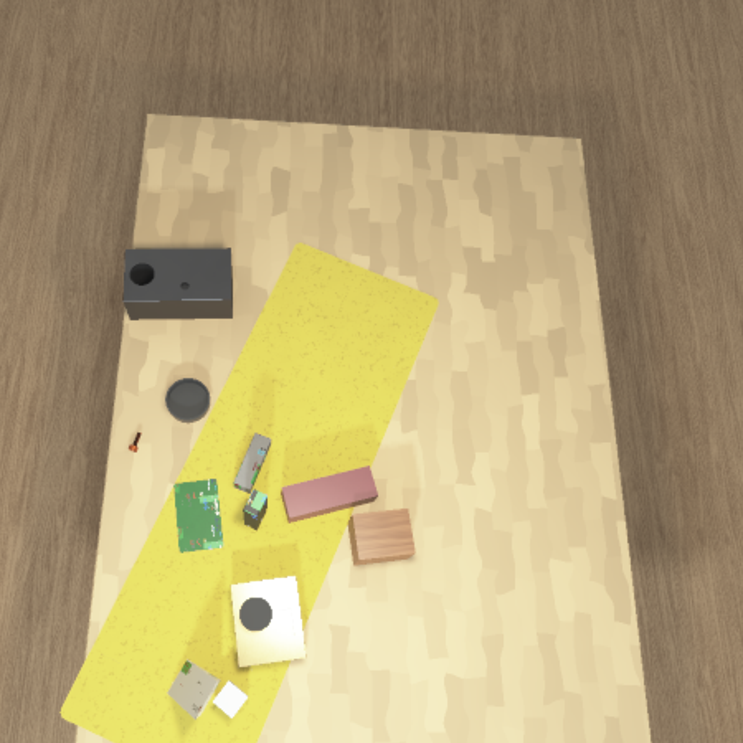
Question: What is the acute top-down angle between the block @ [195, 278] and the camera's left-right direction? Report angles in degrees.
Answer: 4°.

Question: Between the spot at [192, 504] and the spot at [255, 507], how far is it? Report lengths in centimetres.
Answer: 12.5 centimetres.

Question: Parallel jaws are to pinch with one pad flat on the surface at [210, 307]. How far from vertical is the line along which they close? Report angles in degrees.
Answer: 89°.

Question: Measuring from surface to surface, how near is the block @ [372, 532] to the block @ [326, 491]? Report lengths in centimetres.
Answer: 1.7 centimetres.

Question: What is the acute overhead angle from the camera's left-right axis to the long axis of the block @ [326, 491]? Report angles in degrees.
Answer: 17°.

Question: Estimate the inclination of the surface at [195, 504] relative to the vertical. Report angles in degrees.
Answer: 90°.

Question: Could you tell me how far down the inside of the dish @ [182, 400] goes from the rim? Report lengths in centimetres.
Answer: 1.1 centimetres.

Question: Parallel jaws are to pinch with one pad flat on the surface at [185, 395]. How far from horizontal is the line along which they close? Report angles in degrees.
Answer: 89°.

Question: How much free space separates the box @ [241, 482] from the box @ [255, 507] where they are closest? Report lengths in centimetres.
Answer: 1.5 centimetres.

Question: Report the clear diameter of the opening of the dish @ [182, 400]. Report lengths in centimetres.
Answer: 5.2 centimetres.

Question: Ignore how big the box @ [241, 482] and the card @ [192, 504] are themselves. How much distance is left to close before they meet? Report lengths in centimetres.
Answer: 2.0 centimetres.

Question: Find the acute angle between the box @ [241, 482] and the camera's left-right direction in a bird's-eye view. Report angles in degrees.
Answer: 70°.

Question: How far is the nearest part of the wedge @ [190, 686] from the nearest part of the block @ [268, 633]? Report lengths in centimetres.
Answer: 2.5 centimetres.

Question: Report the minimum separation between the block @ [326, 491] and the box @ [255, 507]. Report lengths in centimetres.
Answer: 2.2 centimetres.

